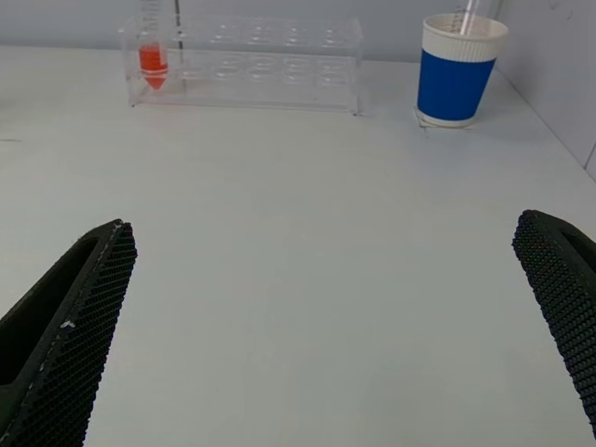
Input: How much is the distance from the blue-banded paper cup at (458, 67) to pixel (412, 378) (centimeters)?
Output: 32.0
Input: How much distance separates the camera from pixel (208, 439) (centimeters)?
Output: 22.5
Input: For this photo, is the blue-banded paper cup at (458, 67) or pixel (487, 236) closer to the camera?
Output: pixel (487, 236)
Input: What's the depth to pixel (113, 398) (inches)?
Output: 9.5
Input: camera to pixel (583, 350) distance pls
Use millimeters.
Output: 95
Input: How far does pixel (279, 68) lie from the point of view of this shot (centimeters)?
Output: 54.0
